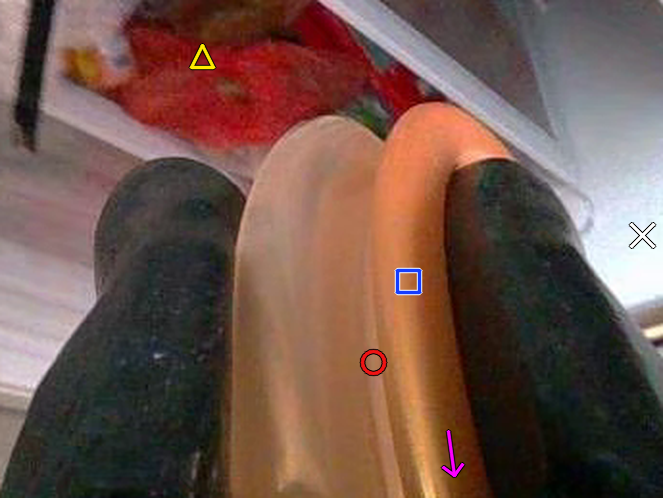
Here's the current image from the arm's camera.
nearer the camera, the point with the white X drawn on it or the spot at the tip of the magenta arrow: The spot at the tip of the magenta arrow
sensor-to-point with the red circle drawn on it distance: 73 mm
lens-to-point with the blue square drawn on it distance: 76 mm
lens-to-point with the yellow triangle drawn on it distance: 611 mm
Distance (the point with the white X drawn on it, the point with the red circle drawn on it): 627 mm
